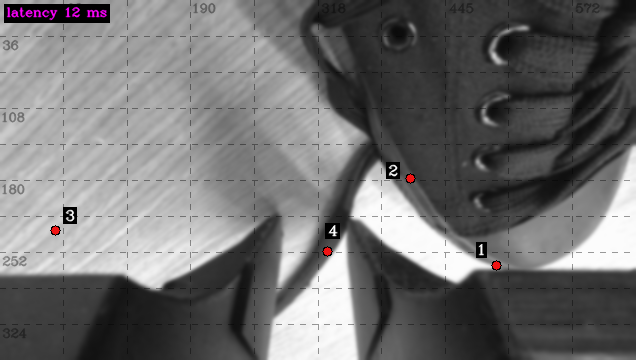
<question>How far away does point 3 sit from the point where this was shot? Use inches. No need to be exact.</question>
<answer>5 inches, roughly.</answer>
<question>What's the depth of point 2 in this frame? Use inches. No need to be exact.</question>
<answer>Its depth is about 4 inches.</answer>
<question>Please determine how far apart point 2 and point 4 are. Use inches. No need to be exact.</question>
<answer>Just about 3 inches.</answer>
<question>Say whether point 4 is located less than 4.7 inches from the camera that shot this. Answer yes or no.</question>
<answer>no</answer>
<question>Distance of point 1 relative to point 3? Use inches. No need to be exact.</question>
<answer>~7 inches</answer>
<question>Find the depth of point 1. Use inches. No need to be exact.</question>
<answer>About 5 inches.</answer>
